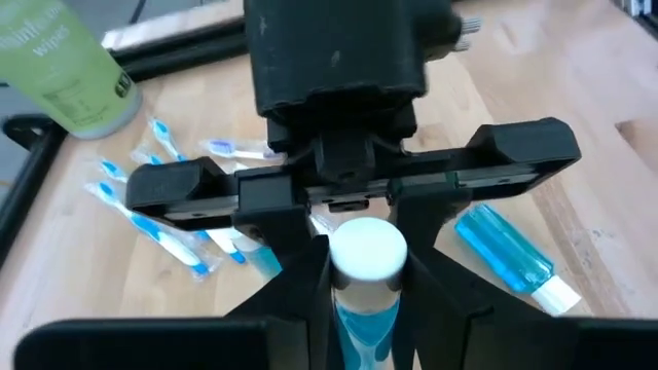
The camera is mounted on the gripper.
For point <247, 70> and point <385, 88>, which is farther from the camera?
Point <247, 70>
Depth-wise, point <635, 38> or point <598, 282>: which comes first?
Point <598, 282>
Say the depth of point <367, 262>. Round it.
9 centimetres
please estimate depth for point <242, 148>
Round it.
37 centimetres
